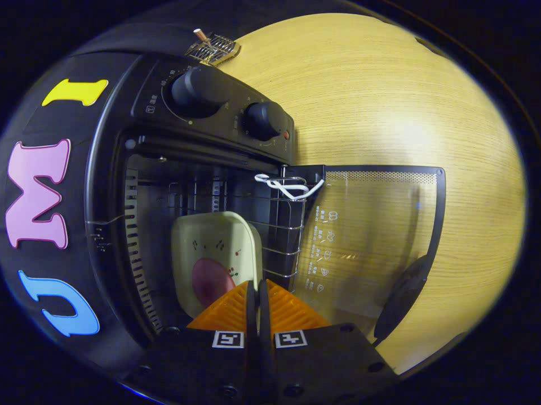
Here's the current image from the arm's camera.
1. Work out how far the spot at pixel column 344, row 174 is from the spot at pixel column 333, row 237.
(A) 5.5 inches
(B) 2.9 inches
B
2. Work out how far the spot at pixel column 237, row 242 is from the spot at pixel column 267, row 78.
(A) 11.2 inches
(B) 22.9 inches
A
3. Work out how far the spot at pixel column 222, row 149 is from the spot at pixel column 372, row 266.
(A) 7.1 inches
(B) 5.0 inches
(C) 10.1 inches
A
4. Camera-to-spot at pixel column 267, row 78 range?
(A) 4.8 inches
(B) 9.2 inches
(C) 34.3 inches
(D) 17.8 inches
B
